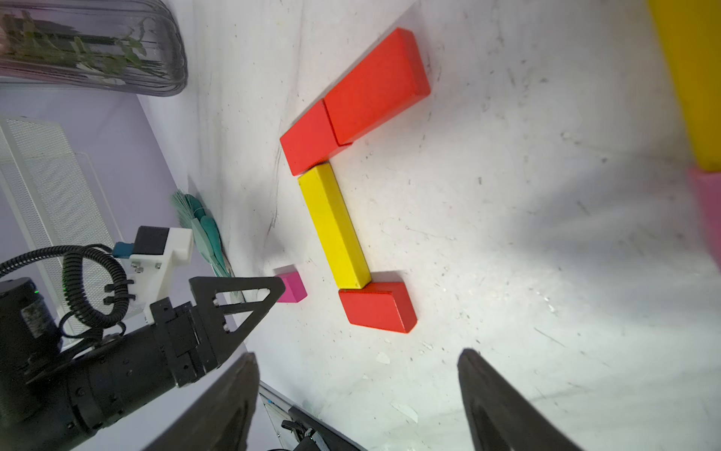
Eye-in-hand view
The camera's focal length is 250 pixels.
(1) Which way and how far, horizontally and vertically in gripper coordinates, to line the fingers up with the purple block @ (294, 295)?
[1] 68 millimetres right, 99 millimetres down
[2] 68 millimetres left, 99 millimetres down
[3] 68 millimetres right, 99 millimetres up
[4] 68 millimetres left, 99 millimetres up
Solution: [2] 68 millimetres left, 99 millimetres down
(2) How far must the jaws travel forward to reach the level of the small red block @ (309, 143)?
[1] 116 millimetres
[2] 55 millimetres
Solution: [1] 116 millimetres
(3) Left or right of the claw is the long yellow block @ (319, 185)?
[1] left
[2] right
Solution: [1] left
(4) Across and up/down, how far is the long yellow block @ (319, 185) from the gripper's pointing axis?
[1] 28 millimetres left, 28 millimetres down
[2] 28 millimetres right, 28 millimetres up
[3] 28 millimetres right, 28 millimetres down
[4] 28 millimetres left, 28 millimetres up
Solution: [4] 28 millimetres left, 28 millimetres up
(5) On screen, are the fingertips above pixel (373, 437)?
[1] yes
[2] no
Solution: [1] yes
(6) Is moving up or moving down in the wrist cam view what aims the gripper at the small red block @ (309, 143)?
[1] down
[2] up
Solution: [2] up
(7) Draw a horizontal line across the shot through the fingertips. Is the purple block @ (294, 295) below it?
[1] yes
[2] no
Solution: [2] no
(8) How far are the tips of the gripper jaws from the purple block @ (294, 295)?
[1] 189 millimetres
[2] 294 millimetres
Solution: [1] 189 millimetres
